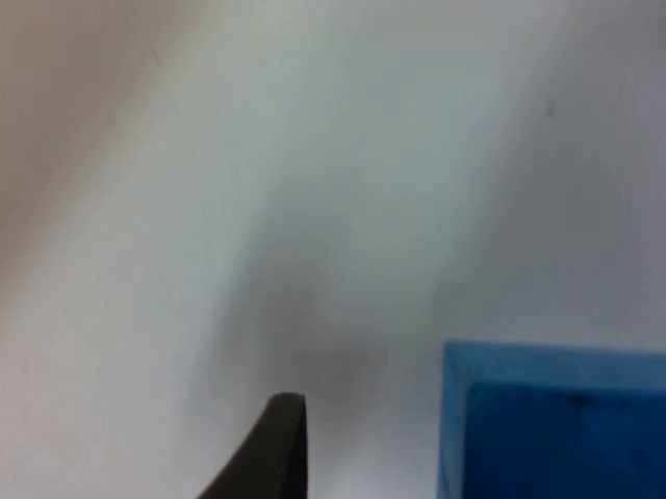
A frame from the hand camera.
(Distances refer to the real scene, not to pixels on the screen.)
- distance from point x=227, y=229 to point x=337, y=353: 3.8cm
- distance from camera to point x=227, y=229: 14.6cm
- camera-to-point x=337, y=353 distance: 14.2cm
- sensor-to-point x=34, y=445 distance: 14.7cm
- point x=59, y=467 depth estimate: 14.6cm
